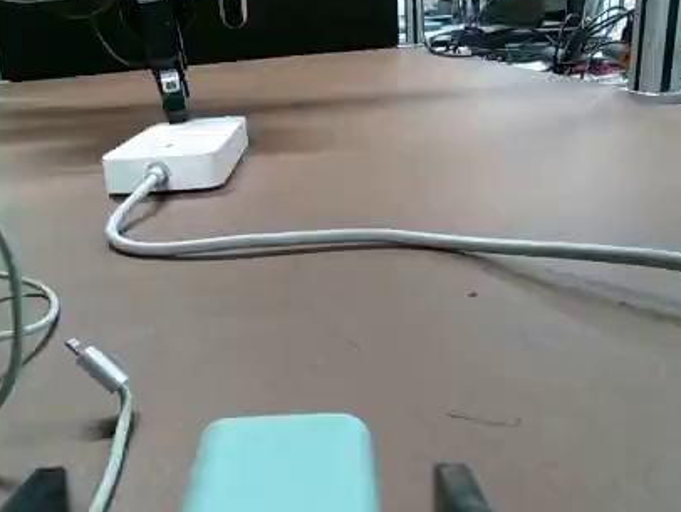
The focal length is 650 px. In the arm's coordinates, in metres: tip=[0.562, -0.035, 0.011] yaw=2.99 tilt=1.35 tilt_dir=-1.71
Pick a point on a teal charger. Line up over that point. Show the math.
Teal charger: pixel (275, 501)
Where the gripper would land: (256, 473)
Gap right in the image ≈ 0.006 m
Gap up in the image ≈ -0.024 m
Image right, in the arm's axes = (cos(yaw), sin(yaw)) = (cos(2.99), sin(2.99)) = (-0.989, 0.151)
Image up, in the arm's axes = (-sin(yaw), cos(yaw)) = (-0.151, -0.989)
Move = gap right × image right + gap up × image up = 0.006 × (-0.989, 0.151) + (-0.024) × (-0.151, -0.989) = (-0.002, 0.025) m
Goal = tip + move = (0.562, -0.035) + (-0.002, 0.025) = (0.560, -0.010) m
Length of the move = √((-0.002)² + 0.025²) = 0.025 m
Lined up to begin with (within 0.02 m)? 0.025 ≥ 0.02, so no
